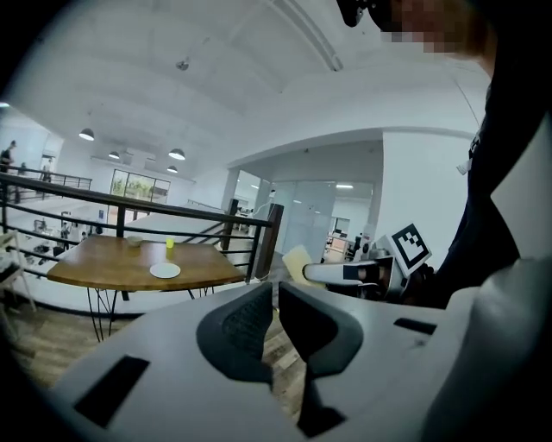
Need to know the nearer one: the spot at pixel (191, 227) or the spot at pixel (156, 178).

The spot at pixel (191, 227)

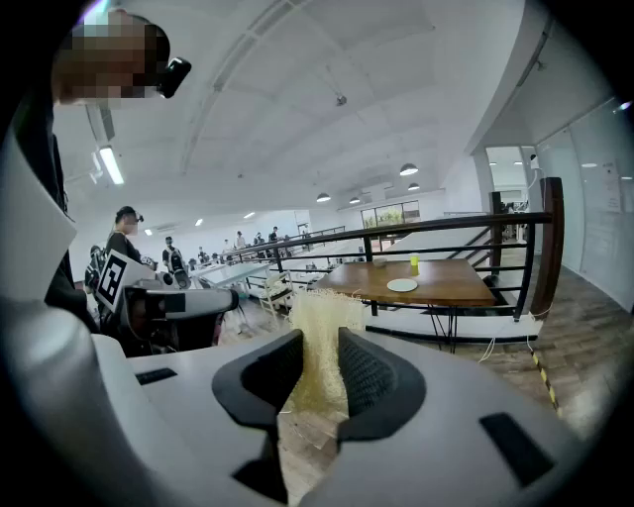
Need to know the nearer one: the spot at pixel (275, 163) or the spot at pixel (406, 252).

The spot at pixel (406, 252)

